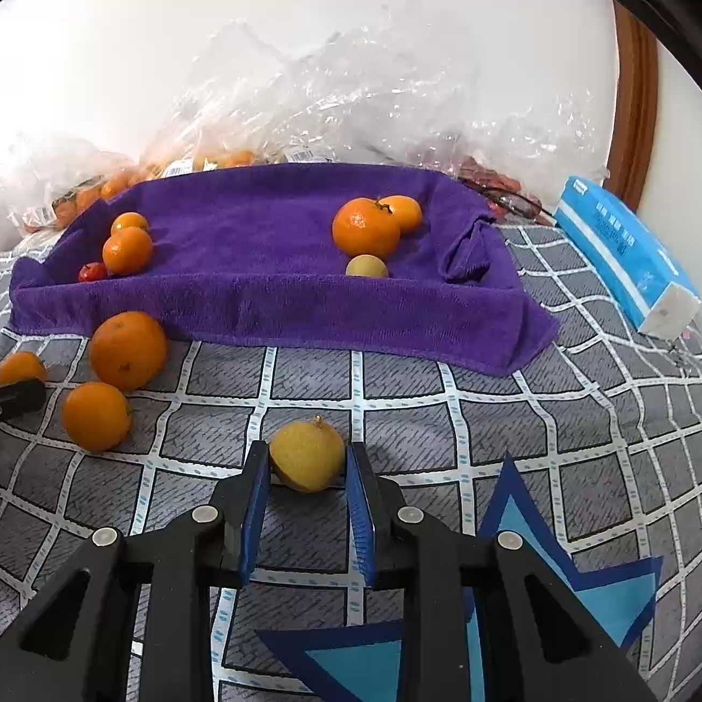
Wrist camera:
Q: how wide would u say the small pale yellow fruit at (308, 454) is
In millimeters, please.
A: 25 millimeters
Q: Report the depth value at the small red fruit at (92, 271). In millimeters, please.
A: 204 millimeters
